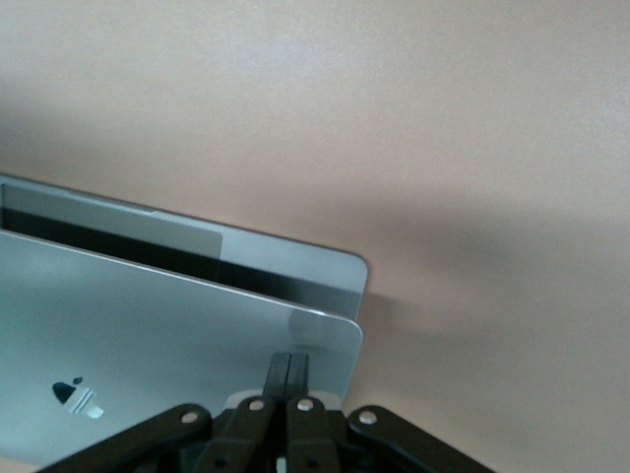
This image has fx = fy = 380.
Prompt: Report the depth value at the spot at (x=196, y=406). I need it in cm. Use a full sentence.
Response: The camera sees the spot at (x=196, y=406) at a depth of 11.5 centimetres.

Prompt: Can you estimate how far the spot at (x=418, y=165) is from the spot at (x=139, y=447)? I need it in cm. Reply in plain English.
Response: Straight-line distance, the spot at (x=139, y=447) to the spot at (x=418, y=165): 17.1 centimetres.

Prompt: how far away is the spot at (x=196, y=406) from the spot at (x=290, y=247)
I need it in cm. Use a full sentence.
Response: Going straight from the spot at (x=290, y=247) to the spot at (x=196, y=406) covers 10.9 centimetres.

